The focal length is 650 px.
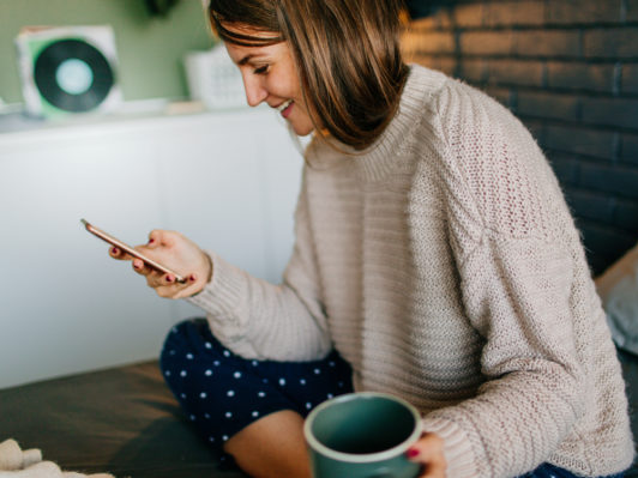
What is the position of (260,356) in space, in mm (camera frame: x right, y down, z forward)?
(-97, 196, 1086)

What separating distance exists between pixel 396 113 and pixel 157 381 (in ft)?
2.29

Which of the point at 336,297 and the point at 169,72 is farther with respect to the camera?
the point at 169,72

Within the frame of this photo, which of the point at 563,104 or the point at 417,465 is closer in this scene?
the point at 417,465

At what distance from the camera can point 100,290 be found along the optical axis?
198 centimetres

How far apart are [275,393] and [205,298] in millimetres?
177

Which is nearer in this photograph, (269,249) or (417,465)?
(417,465)

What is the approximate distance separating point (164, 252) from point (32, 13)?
61.1 inches

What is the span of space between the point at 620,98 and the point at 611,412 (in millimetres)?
854

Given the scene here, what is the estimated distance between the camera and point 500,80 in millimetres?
1780

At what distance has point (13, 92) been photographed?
2166mm

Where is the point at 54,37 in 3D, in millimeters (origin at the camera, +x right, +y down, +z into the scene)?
(-794, -606, 1979)

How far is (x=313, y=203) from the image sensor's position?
1103 millimetres

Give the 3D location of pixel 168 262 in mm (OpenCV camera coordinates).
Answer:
(-215, 34, 937)

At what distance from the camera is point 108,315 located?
2.01 meters

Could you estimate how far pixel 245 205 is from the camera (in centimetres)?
213

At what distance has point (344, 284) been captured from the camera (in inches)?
42.1

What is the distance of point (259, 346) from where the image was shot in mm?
1077

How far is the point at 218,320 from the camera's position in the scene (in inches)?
39.8

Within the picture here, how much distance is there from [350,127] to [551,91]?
92cm

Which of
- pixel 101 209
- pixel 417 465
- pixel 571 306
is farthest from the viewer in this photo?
pixel 101 209

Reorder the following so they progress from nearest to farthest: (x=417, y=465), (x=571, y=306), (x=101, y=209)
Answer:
(x=417, y=465), (x=571, y=306), (x=101, y=209)

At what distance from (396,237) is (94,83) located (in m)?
1.49
